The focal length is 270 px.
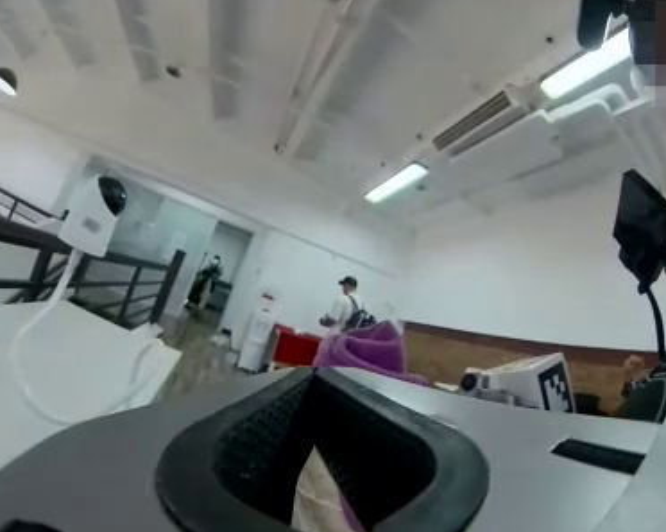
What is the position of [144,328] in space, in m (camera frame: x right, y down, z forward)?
(-2.658, 0.959, 3.328)

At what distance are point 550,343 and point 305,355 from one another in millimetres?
2950

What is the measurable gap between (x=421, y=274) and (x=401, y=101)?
2868 mm

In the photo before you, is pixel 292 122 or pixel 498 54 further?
pixel 292 122

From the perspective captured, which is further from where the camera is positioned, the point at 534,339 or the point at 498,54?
the point at 534,339

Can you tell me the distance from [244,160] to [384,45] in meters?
3.07

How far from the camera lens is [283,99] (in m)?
3.34

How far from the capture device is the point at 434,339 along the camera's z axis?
3.96 metres

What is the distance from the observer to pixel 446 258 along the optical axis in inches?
164.22

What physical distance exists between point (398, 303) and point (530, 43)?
421.1 cm

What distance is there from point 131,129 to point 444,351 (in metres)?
6.27

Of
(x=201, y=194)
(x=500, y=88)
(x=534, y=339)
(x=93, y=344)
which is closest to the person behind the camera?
(x=93, y=344)

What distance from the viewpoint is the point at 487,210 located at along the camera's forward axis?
11.817ft

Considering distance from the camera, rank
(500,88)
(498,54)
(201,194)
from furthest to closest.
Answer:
(201,194) > (500,88) > (498,54)

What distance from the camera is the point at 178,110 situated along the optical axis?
390.8 centimetres

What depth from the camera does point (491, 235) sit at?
3499 millimetres

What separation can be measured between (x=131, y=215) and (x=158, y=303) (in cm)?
286.2

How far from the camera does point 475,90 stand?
2179mm

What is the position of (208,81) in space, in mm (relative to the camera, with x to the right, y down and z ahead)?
(-1776, -2645, 3114)

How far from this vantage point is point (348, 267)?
15.583 feet

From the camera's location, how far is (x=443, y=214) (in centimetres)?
430.5

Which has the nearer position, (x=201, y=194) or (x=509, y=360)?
(x=509, y=360)

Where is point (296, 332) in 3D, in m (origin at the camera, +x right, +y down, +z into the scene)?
(-0.528, 0.981, 3.930)
